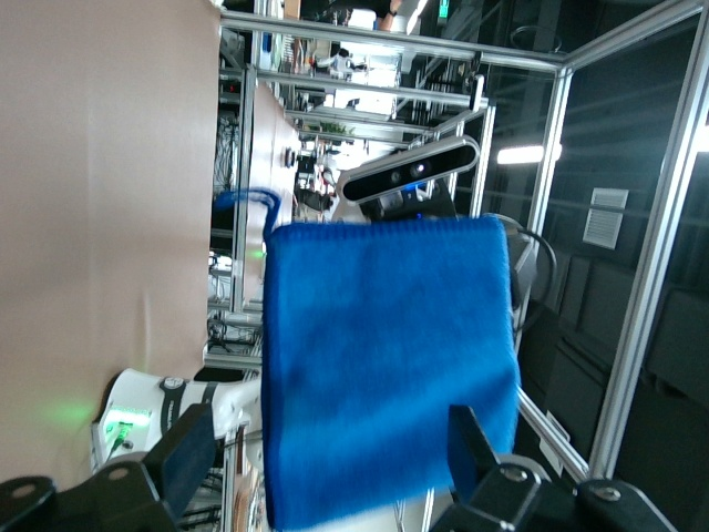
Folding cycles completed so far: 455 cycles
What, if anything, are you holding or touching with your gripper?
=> A blue towel is between my black fingers and one fingertip overlaps it, but I can't tell if I'm gripping it.
In this photo, does the towel located at [388, 366] lie less than 10 centimetres from the point the shot was taken from? (yes/no)
=> no
For this photo, is pixel [242, 75] or pixel [342, 295] closer to the camera?
=> Looks like pixel [342, 295].
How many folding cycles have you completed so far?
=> 455 cycles
What's the z-distance of pixel [280, 300] from the camera in centimetres?
=> Estimated at 18.7 centimetres.
Can you measure pixel [242, 75] to pixel [157, 215] in centimetres?
=> It comes to 125.4 centimetres.
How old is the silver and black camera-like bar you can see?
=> I can't tell its age from here.
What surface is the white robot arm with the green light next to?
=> The white robot arm is next to a plain tan tabletop.
